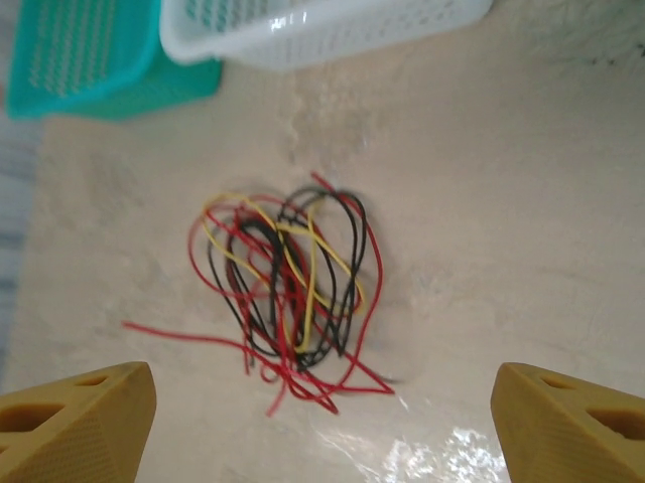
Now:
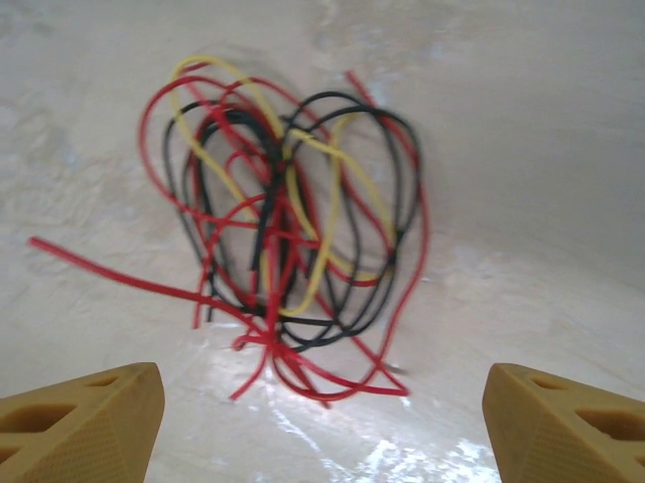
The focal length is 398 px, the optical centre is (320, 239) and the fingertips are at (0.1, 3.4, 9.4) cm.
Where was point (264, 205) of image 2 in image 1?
[272, 275]
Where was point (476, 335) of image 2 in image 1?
[442, 339]
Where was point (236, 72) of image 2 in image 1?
[240, 197]
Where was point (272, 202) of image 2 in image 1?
[277, 273]
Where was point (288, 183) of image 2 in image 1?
[287, 258]
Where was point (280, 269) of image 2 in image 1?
[292, 319]
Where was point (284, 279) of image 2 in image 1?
[295, 325]
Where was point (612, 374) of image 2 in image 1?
[556, 348]
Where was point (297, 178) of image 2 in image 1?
[291, 252]
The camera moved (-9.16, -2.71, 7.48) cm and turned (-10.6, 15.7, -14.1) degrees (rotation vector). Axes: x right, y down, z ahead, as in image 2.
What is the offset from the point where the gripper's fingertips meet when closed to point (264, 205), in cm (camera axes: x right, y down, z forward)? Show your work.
Same point in image 1: (272, 275)
Lens distortion: small
Corrected for the turn = (272, 275) rotated by (10.6, -15.7, 14.1) degrees = (156, 173)
Shift in x = 156 - 264 = -108 px
Pixels from centre = 156 - 320 = -164 px
Depth = (focal length * move right - pixels from centre * move ahead) / shift = (398 * (-9.16) - (-164) * 7.48) / (-108) = (-3645.68 - (-1226.72)) / (-108) = -2418.96 / (-108) = 22.4 cm
Right of the camera = (x - centre x) * depth / focal length = (264 - 320) * 22.4 / 398 = -3.2 cm
Down from the camera = (y - centre y) * depth / focal length = (205 - 239) * 22.4 / 398 = -1.9 cm
Offset = (right, down, depth) - fingertips = (-3.2, -1.9, 22.4) - (0.1, 3.4, 9.4) = (-3.3, -5.3, 13.0) cm
Between the fingers? no
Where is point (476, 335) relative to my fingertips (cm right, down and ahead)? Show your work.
Same point in image 1: (442, 339)
Lens distortion: small
Corrected for the turn = (442, 339) rotated by (10.6, -15.7, 14.1) degrees = (311, 273)
Shift in x = 311 - 476 = -165 px
Pixels from centre = 311 - 320 = -9 px
Depth = (focal length * move right - pixels from centre * move ahead) / shift = (398 * (-9.16) - (-9) * 7.48) / (-165) = (-3645.68 - (-67.32)) / (-165) = -3578.36 / (-165) = 21.7 cm
Right of the camera = (x - centre x) * depth / focal length = (476 - 320) * 21.7 / 398 = 8.5 cm
Down from the camera = (y - centre y) * depth / focal length = (335 - 239) * 21.7 / 398 = 5.2 cm
Offset = (right, down, depth) - fingertips = (8.5, 5.2, 21.7) - (0.1, 3.4, 9.4) = (8.4, 1.8, 12.3) cm
Between the fingers? no
